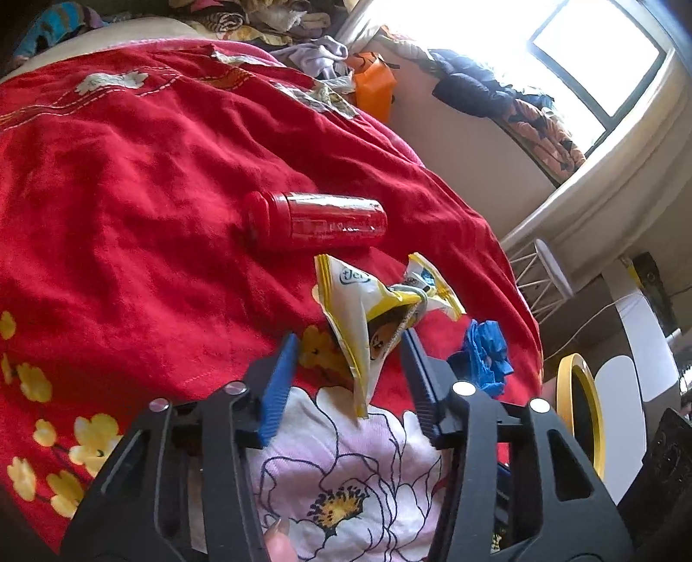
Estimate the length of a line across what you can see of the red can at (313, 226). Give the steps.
Physical span ≈ 3.3 cm
Endpoints: (313, 249), (315, 193)
Apparent span = √((315 - 313)² + (249 - 193)²) = 56 px
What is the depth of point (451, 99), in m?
1.122
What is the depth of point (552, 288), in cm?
97.4
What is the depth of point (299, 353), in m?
0.115
